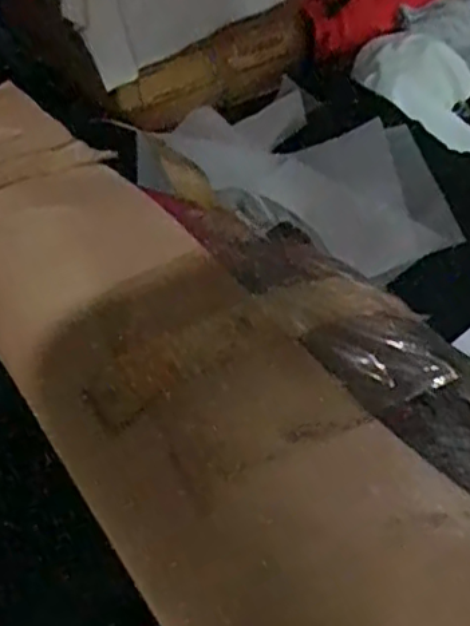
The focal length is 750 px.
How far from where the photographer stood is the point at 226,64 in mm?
1189

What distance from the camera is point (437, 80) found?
42.05 inches

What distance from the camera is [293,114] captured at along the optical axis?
41.20 inches

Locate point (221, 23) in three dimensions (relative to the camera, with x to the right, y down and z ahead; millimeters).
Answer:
(-21, -454, 1178)

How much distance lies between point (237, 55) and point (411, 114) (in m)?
0.32

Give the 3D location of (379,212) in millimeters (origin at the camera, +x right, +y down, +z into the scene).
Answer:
(159, -111, 825)

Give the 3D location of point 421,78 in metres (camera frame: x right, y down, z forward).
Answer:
(0.260, -0.328, 1.053)

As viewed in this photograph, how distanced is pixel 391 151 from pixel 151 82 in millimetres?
447

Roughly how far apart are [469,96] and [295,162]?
369 mm

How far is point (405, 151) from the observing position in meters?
0.87

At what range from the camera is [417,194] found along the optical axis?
828 mm

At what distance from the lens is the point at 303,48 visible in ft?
4.02

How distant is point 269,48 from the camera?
1.21 m

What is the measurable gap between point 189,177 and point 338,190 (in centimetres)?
70.1

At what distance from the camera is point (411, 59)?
1.03 meters

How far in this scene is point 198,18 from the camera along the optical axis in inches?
46.00
